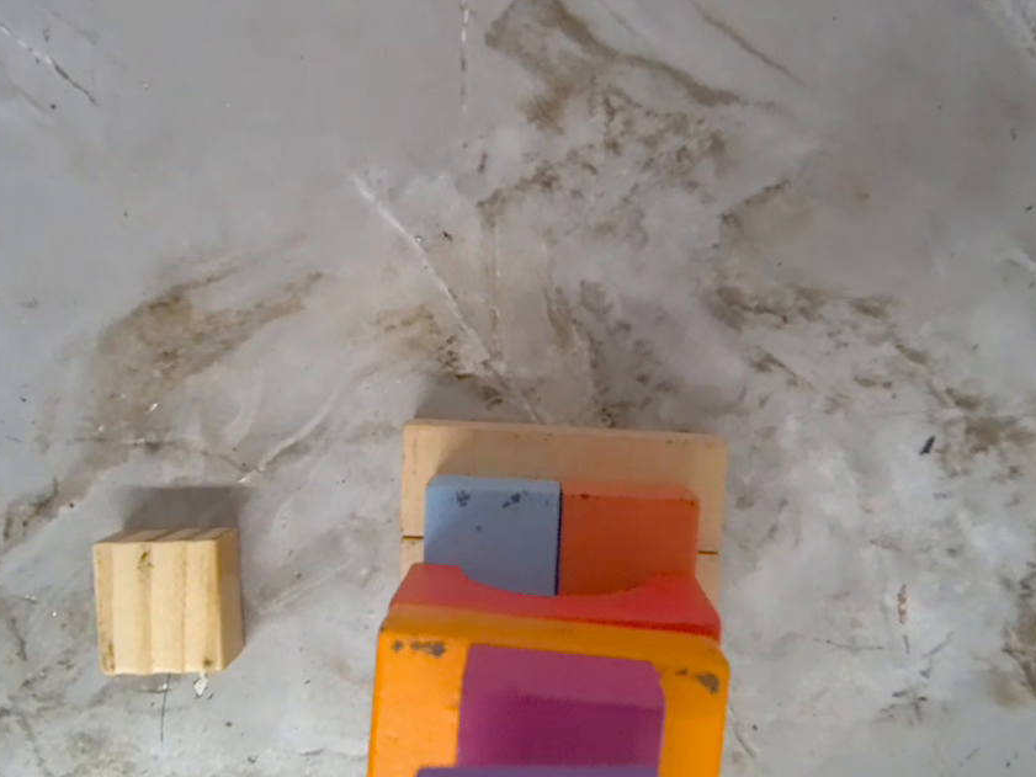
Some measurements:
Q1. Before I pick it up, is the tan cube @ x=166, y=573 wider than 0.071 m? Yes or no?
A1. no

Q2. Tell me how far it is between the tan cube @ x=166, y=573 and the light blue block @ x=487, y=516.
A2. about 0.078 m

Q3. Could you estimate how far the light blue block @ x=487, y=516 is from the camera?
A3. about 0.177 m

